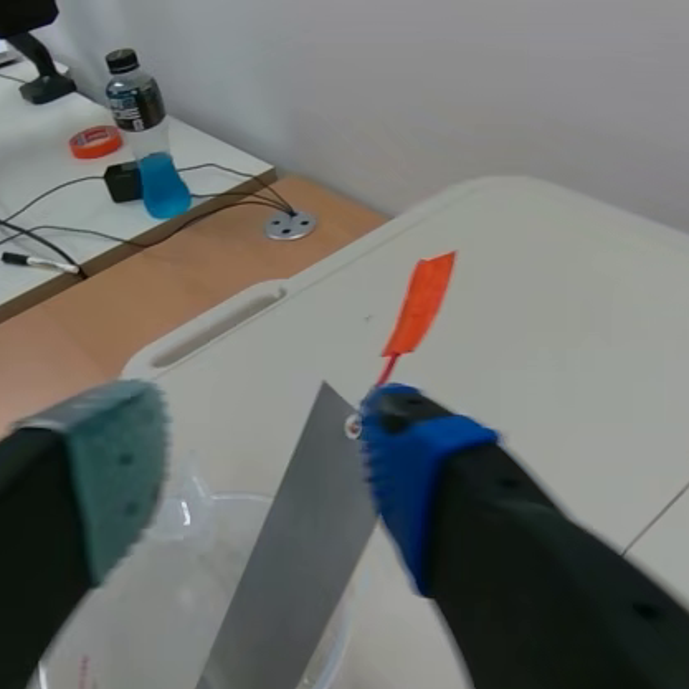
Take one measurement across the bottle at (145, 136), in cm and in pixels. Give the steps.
Real size ~ 22.8 cm
Endpoints: (121, 50), (169, 217)
Size in the image = sqrt((169 - 121)**2 + (217 - 50)**2) = 174 px
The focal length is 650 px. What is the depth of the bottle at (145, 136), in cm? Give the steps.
Depth = focal length * real size / size in the image = 650 * 22.8 / 174 = 85.2 cm
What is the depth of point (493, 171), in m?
0.721
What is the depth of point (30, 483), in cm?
7.6
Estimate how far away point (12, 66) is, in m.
1.524
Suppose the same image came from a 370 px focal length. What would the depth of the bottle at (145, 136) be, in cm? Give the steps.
Depth = focal length * real size / size in the image = 370 * 22.8 / 174 = 48.5 cm
